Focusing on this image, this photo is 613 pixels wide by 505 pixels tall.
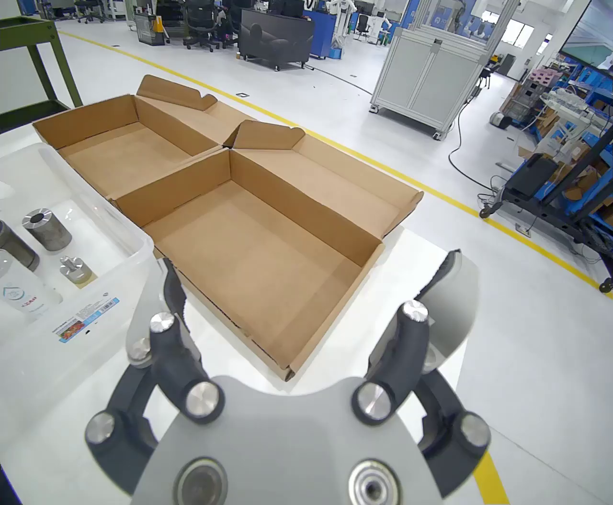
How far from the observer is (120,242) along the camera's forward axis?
0.337 metres

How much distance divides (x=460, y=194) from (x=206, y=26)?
177.74 inches

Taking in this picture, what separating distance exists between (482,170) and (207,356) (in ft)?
9.862

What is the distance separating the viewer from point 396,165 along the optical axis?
1.994 meters

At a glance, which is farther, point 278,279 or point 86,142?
point 86,142

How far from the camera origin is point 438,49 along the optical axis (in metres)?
2.177

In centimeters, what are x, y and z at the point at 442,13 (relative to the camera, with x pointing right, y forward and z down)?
(152.4, 212.9, -240.7)

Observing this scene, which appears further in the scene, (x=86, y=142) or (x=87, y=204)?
(x=86, y=142)

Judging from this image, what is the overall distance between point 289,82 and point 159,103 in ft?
10.426

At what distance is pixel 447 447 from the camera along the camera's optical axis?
6.0 centimetres

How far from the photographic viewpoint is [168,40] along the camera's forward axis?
142.96 inches

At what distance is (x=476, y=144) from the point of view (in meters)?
2.742

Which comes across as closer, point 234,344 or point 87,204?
point 234,344

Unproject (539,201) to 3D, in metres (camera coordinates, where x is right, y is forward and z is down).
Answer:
(1.929, 1.653, -0.336)

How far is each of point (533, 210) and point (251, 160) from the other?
2.273 metres

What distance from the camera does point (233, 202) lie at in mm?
433

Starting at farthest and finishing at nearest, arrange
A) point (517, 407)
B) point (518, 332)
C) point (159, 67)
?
point (159, 67) > point (518, 332) > point (517, 407)

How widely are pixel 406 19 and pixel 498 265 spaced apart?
6992mm

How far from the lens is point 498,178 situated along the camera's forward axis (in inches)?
86.77

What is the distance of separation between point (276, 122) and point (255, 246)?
208.3 cm

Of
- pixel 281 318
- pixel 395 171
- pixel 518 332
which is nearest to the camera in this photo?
pixel 281 318

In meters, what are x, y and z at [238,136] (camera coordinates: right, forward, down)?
(-0.111, 0.425, -0.202)

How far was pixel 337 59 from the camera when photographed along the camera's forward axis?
4871 mm
